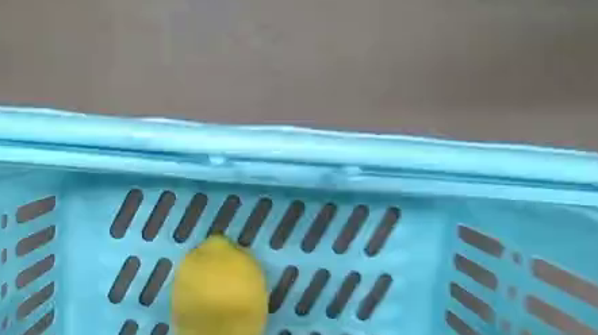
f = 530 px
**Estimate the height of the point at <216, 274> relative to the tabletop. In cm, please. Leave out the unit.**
5.4

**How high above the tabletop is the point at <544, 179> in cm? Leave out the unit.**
17.5

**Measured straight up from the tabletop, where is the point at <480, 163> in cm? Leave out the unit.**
17.9

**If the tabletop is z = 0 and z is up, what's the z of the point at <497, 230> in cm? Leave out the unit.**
6.5

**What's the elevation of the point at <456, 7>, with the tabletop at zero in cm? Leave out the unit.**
0.0

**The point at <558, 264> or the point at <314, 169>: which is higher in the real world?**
point at <314, 169>

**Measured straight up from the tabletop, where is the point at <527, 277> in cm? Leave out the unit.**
9.5

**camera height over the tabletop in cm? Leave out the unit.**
35.0

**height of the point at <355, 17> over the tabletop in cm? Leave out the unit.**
0.0

